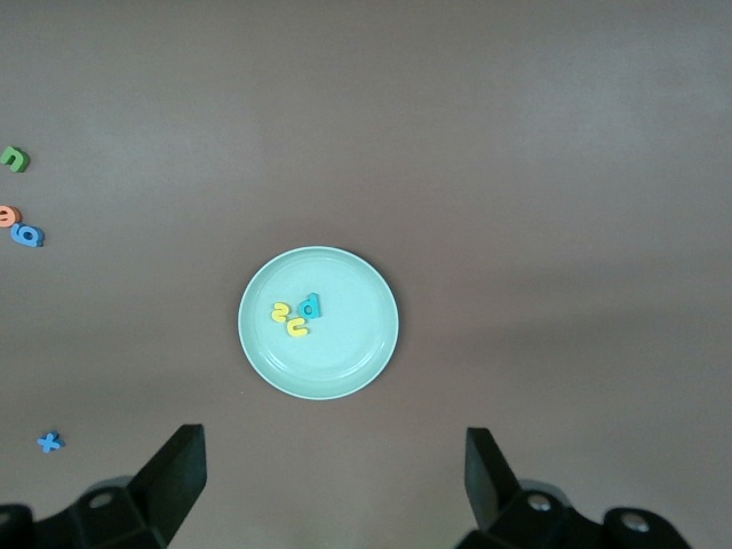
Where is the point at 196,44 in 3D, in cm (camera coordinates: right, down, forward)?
(-20.1, -27.0, 51.0)

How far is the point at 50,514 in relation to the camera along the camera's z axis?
0.626 meters

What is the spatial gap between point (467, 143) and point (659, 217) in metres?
0.265

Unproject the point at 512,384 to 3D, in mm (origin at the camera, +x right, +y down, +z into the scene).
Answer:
(195, 147, 596)

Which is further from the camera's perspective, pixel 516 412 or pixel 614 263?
pixel 516 412

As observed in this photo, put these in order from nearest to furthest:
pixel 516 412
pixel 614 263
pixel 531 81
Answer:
pixel 531 81 → pixel 614 263 → pixel 516 412

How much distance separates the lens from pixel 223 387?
1.945ft

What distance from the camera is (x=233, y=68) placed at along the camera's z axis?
515 mm

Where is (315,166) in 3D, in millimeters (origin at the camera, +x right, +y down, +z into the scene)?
(-65, -134, 539)

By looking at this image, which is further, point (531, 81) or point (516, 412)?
point (516, 412)

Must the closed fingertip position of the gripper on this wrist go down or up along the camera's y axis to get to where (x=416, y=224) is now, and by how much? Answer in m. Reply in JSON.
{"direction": "up", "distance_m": 0.124}

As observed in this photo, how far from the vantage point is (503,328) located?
581 mm

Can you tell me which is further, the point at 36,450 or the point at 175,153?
the point at 36,450

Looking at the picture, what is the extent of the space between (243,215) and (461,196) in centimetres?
27.2

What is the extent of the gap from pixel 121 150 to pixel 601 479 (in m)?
0.776

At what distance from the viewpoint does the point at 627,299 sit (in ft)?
1.889

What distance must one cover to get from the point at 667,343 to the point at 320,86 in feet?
1.834

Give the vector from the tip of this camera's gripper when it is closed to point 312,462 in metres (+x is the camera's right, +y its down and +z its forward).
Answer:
(-0.067, 0.200, 0.452)

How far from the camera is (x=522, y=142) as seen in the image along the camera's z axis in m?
0.537

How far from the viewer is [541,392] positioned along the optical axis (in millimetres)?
599

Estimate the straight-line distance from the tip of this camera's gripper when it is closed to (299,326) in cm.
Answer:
41.3

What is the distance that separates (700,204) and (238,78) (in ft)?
1.939

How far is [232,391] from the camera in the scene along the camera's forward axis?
594 millimetres

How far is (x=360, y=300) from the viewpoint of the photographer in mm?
564

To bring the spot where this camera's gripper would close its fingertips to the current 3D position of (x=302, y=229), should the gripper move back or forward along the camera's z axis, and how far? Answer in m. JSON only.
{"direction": "forward", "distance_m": 0.389}

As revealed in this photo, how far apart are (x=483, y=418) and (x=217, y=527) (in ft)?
1.355

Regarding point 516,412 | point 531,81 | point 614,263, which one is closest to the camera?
point 531,81
